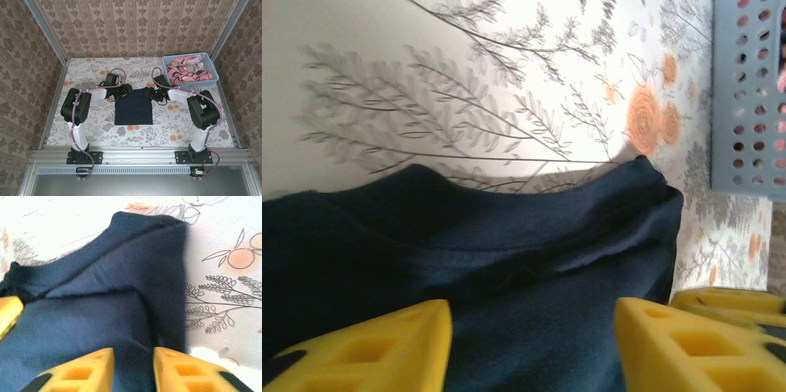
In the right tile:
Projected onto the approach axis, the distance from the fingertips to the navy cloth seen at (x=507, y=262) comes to 28 mm.
